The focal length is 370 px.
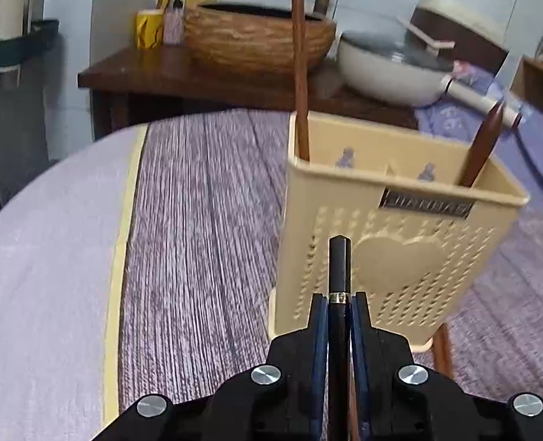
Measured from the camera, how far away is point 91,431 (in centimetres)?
19.3

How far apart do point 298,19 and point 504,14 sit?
1209 mm

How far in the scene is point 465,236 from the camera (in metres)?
0.19

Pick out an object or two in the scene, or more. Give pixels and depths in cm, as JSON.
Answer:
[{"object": "black chopstick", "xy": [339, 267], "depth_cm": 12.1}]

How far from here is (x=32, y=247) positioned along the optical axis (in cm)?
30.9

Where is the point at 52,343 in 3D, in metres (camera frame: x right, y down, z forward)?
(-0.171, 0.093, 0.238)

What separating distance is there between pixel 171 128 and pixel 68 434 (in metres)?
0.42

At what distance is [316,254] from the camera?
8.25 inches

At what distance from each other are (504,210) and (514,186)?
26 millimetres

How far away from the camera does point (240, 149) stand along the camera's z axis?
0.51 m

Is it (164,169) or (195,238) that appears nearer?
(195,238)

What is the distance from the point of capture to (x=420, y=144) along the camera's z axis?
0.767 feet

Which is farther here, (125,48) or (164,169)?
(125,48)

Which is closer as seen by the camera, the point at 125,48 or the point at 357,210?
the point at 357,210

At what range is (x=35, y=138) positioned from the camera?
857 mm

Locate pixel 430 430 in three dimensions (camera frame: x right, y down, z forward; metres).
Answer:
(0.028, 0.041, 0.058)

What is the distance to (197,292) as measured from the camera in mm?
302

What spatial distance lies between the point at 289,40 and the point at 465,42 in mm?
494
